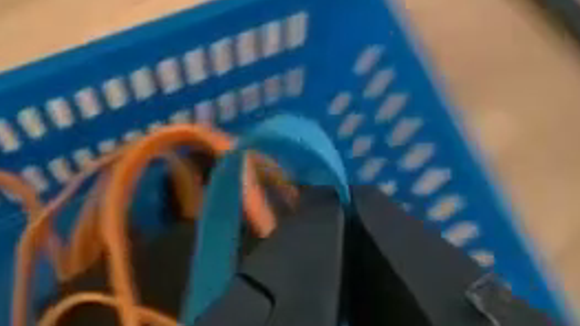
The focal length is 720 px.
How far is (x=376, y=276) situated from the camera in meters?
0.083

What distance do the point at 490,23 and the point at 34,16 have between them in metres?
0.150

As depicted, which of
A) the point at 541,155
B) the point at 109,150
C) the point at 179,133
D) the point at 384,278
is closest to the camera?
the point at 384,278

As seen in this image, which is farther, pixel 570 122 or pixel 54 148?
pixel 570 122

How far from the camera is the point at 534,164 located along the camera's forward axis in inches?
8.71

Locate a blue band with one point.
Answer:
[217,243]

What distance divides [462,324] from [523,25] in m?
0.192

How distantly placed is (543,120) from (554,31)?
0.109 feet

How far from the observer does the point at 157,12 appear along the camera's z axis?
0.751 feet

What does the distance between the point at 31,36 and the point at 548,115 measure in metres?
0.166

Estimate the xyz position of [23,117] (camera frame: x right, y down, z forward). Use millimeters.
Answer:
(-63, -11, 166)

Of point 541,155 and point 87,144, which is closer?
point 87,144

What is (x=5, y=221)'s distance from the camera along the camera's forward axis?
198 mm

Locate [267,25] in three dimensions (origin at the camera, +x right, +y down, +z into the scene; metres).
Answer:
(-0.006, -0.035, 0.179)

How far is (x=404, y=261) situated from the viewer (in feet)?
0.263

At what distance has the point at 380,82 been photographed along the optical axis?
0.593 ft

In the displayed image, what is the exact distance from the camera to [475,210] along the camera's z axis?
16.3 centimetres

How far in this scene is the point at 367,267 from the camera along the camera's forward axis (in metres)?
0.085
